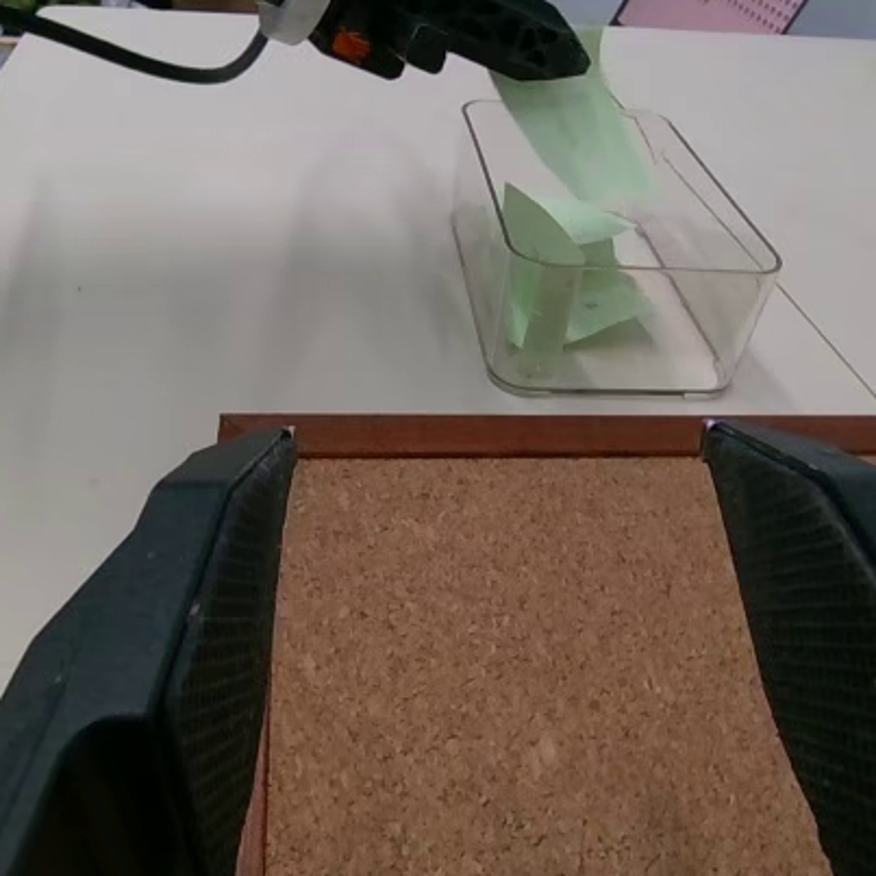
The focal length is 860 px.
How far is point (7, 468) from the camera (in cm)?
27.1
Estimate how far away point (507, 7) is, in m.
0.303
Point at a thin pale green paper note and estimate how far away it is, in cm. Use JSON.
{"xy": [572, 122], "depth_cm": 36.6}
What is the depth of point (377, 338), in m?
0.342
